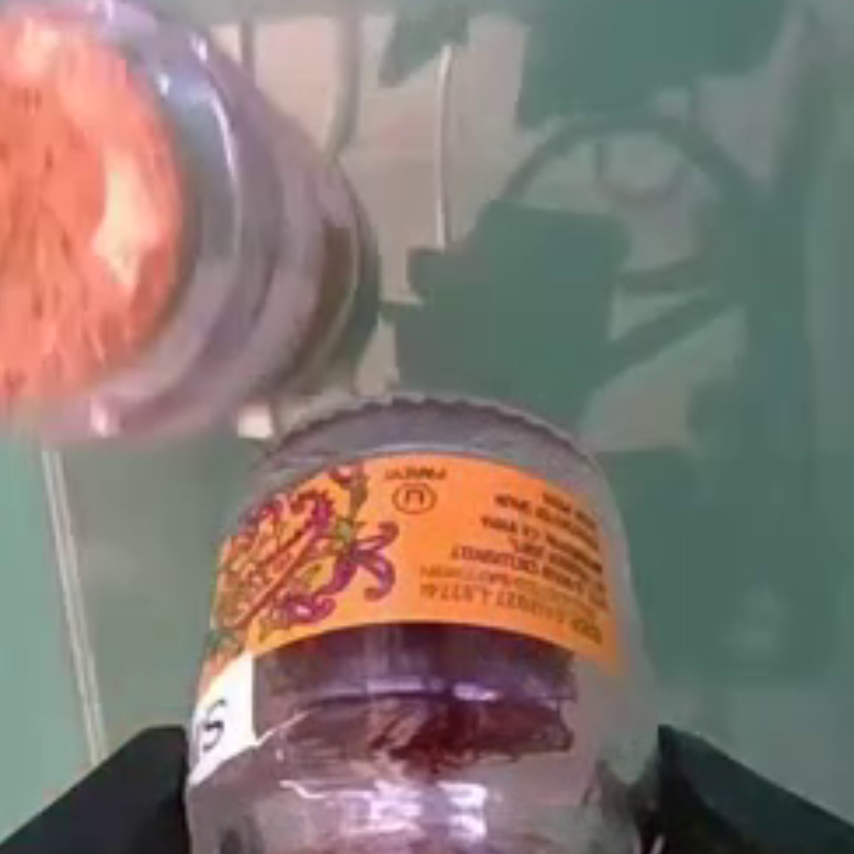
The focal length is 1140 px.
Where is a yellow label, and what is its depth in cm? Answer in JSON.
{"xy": [449, 540], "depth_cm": 8.8}
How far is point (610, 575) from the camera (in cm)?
9.7
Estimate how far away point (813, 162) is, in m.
0.137
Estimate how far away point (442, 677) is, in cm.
8.3
